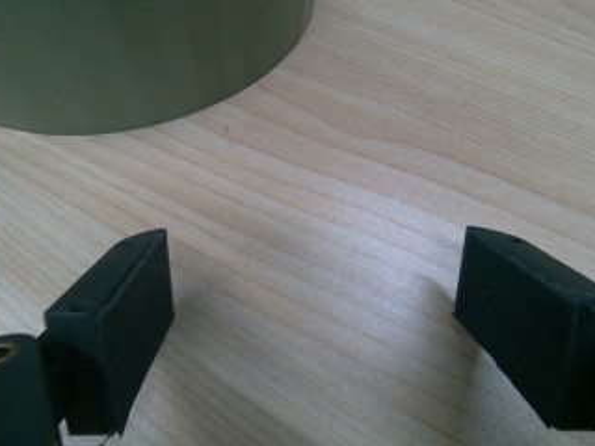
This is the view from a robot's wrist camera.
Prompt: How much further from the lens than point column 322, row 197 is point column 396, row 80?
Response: 0.026m.

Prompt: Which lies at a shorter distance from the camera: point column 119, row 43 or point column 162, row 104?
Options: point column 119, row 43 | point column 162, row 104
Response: point column 119, row 43

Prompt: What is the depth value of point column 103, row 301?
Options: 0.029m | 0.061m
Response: 0.061m

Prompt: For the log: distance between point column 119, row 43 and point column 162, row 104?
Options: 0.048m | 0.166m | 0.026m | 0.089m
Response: 0.026m

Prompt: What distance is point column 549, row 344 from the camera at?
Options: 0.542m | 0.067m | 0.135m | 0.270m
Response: 0.067m

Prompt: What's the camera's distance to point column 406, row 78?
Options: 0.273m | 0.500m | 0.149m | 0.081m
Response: 0.149m

